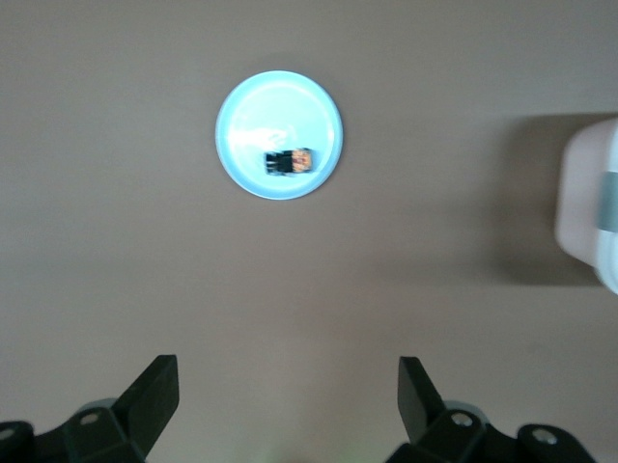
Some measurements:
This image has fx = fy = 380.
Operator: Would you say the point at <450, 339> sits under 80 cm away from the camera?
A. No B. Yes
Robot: B
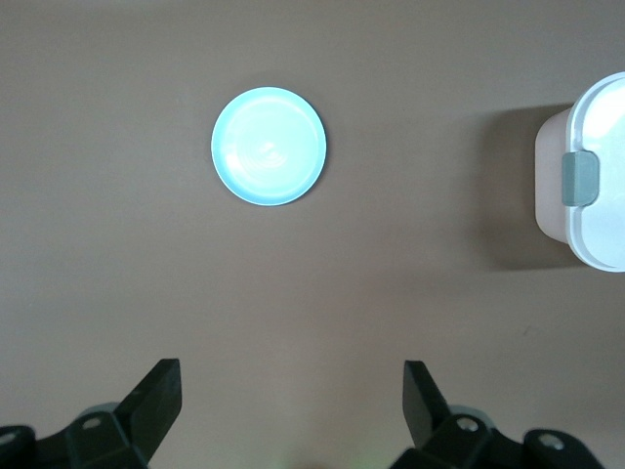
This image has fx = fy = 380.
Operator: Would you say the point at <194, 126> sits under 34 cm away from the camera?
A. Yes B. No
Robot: B
